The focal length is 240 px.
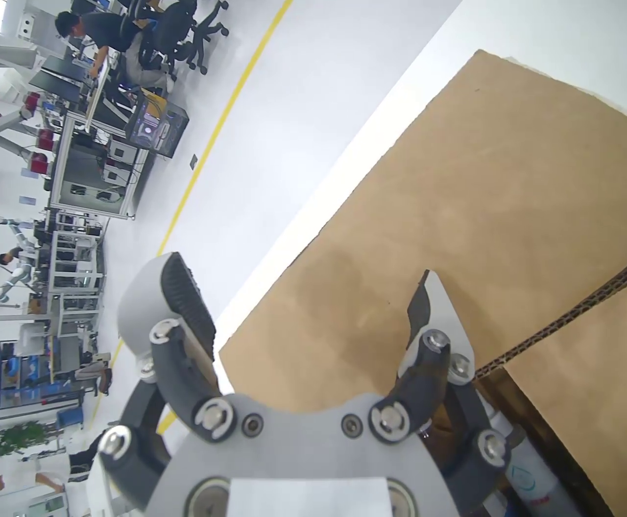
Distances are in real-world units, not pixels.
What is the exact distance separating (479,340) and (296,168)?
1.300 metres

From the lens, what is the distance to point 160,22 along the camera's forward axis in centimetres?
180.5

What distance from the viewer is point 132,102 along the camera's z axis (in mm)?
2311

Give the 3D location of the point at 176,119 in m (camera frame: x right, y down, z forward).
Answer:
(-1.262, -1.399, 2.223)

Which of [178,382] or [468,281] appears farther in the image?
[468,281]

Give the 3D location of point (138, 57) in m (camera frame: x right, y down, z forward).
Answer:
(-1.744, -2.136, 2.249)

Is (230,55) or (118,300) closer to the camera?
(230,55)

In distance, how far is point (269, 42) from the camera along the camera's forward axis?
1566 millimetres

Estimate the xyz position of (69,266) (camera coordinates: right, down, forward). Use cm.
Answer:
(-391.9, 7.8, 367.0)

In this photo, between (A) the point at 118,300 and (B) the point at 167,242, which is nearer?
(B) the point at 167,242

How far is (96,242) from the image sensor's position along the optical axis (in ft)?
13.301

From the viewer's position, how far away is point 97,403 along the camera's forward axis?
3769mm

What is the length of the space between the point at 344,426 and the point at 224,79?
2531mm

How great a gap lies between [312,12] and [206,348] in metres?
1.992

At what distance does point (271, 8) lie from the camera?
1601 millimetres

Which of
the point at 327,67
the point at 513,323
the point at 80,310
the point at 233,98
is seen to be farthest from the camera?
the point at 80,310

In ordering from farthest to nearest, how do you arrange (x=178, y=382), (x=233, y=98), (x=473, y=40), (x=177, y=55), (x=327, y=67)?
1. (x=177, y=55)
2. (x=233, y=98)
3. (x=327, y=67)
4. (x=473, y=40)
5. (x=178, y=382)

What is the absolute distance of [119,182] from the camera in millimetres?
2685

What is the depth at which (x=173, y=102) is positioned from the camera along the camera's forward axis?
258.0 centimetres

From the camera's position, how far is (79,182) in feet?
8.249

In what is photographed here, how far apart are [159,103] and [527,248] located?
9.520 feet

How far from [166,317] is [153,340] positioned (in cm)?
1.4

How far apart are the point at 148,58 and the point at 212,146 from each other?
1.608m
